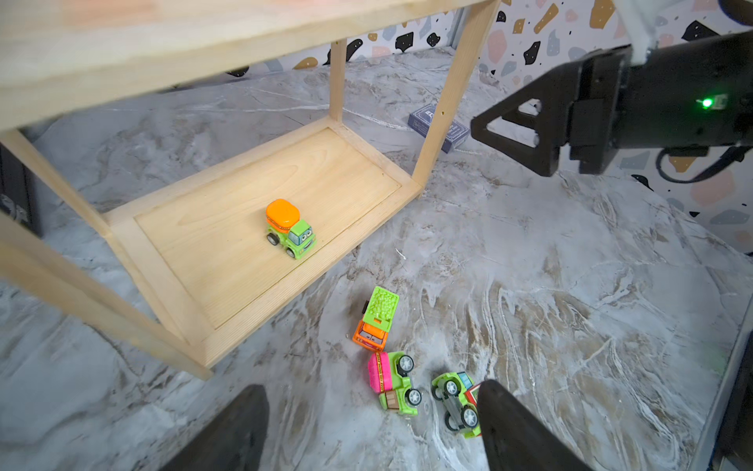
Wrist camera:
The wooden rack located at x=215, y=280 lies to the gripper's left.
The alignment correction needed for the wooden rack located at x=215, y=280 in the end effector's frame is 0.141m left and 0.047m down.
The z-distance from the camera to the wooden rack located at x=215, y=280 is 0.240m.
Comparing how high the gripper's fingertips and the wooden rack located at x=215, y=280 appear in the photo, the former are lower.
